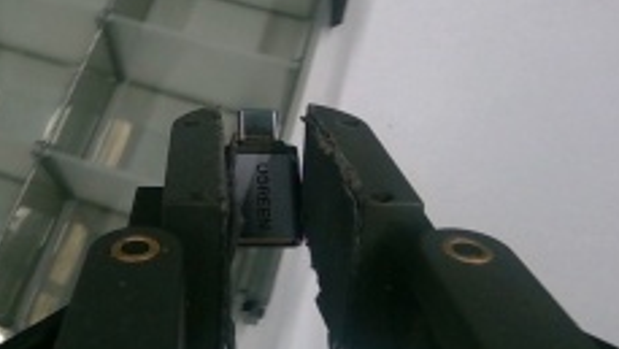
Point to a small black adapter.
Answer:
(260, 196)

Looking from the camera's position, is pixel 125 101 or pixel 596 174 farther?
pixel 596 174

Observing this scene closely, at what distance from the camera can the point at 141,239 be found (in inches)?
2.67

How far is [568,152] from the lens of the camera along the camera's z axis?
0.236 m

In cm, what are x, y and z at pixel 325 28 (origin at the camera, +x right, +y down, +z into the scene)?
(0.6, -5.9, 23.8)

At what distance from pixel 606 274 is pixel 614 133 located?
5.5cm

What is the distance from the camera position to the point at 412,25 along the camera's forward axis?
0.245 meters

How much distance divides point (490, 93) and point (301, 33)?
7.7 centimetres

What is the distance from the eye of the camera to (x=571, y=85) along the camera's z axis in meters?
0.247

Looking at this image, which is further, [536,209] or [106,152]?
[536,209]

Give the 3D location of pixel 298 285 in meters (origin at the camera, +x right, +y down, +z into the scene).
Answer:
(-0.005, 0.037, 0.201)

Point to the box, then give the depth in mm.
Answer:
(47, 66), 209 mm

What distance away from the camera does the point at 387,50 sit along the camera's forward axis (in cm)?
23.9

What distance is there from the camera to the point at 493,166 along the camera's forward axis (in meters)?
0.229

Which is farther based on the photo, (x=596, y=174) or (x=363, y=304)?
(x=596, y=174)

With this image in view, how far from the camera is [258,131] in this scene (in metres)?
0.109

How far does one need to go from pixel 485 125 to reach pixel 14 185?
0.571 feet

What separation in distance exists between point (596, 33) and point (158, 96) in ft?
0.593

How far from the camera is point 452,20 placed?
24.9 centimetres
